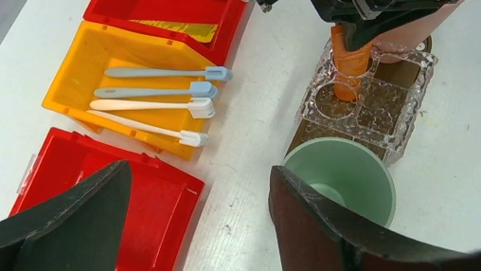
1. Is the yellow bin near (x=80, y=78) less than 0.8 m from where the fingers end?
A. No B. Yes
B. Yes
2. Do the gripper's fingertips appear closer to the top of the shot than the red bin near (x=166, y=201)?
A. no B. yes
B. yes
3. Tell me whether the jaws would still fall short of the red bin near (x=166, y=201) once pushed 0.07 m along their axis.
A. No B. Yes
B. Yes
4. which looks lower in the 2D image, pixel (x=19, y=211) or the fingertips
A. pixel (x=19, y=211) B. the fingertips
A. pixel (x=19, y=211)
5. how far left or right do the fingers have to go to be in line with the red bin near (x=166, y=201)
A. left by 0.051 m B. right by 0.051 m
A. left by 0.051 m
